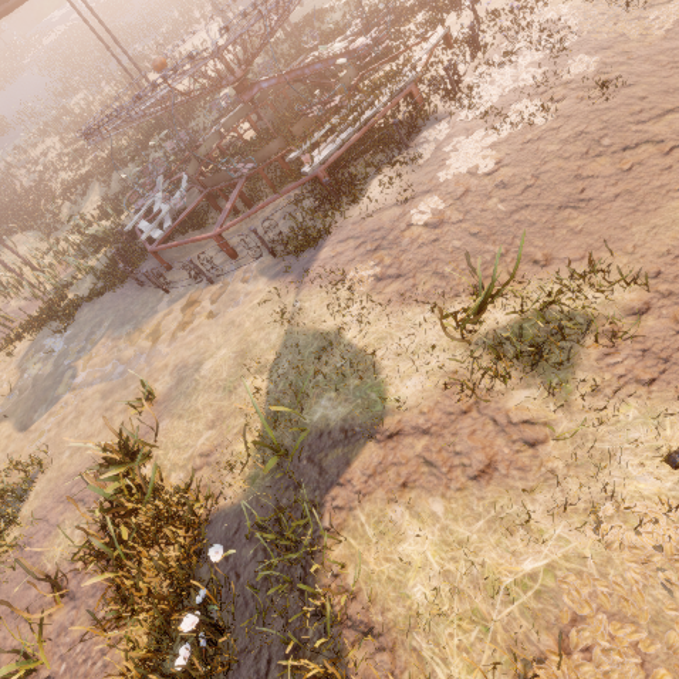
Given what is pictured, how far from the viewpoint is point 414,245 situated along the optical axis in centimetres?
790

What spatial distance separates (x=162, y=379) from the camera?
9645 millimetres

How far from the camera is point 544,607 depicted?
404cm

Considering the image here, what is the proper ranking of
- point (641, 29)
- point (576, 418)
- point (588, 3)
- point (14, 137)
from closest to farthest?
point (576, 418) → point (641, 29) → point (588, 3) → point (14, 137)

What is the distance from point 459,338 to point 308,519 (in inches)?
118

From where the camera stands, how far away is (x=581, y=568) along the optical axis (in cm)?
406

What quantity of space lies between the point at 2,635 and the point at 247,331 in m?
6.13

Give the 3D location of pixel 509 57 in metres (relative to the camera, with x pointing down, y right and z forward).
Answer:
(-6.61, 3.95, 10.29)

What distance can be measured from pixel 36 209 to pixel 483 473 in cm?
3329

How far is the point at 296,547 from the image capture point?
18.3 ft

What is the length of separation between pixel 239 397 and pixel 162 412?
6.54 ft

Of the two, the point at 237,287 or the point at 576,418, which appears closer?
the point at 576,418

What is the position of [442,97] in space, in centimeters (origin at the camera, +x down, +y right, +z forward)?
(-570, 240, 1033)

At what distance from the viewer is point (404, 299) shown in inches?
286

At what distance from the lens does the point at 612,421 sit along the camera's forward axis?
4873 millimetres

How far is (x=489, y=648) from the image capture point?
4087 mm

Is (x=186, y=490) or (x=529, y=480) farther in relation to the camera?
(x=186, y=490)

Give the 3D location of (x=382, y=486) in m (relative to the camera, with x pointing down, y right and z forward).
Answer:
(1.69, 0.49, 5.48)

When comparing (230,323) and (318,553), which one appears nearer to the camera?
(318,553)

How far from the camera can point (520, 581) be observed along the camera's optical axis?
167 inches

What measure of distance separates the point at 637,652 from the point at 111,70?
51251 mm

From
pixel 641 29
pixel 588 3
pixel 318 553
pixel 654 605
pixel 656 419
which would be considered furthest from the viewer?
pixel 588 3

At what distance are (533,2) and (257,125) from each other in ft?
39.1
